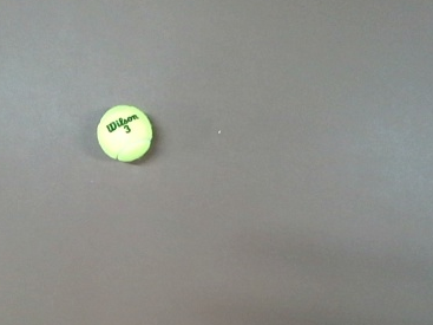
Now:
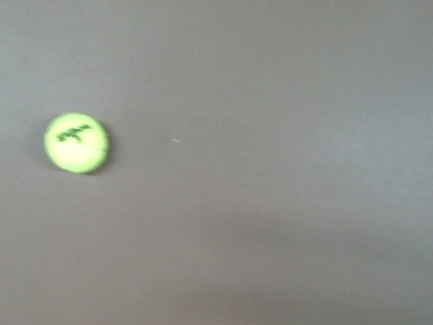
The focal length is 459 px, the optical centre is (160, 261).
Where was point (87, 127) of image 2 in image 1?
[135, 117]
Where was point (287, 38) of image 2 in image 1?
[328, 32]
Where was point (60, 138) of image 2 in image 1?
[110, 128]
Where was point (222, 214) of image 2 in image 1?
[262, 203]
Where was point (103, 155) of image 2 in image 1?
[149, 145]
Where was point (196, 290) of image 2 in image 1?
[236, 277]
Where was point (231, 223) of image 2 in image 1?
[271, 213]
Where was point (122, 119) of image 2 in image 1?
[167, 112]
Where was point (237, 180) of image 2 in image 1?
[278, 170]
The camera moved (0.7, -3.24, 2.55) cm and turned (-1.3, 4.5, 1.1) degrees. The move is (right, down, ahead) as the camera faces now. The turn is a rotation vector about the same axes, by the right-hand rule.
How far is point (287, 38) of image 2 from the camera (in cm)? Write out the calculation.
In image 1: (328, 32)
Lens distortion: small
Corrected for the turn = (328, 32) rotated by (1.3, -4.5, -1.1) degrees = (285, 22)
Shift in y = 22 − 38 = -16 px
Pixels from centre = 22 − 261 = -239 px
Depth = (focal length × move down − pixels from centre × move ahead) ÷ shift = (459 × (-3.24) − (-239) × 2.55) ÷ (-16) = (-1487.16 − (-609.45)) ÷ (-16) = -877.71 ÷ (-16) = 54.9 cm
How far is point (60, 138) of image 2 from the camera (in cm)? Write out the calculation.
In image 1: (110, 128)
Lens distortion: small
Corrected for the turn = (110, 128) rotated by (1.3, -4.5, -1.1) degrees = (70, 116)
Shift in y = 116 − 138 = -22 px
Pixels from centre = 116 − 261 = -145 px
Depth = (focal length × move down − pixels from centre × move ahead) ÷ shift = (459 × (-3.24) − (-145) × 2.55) ÷ (-22) = (-1487.16 − (-369.75)) ÷ (-22) = -1117.41 ÷ (-22) = 50.8 cm
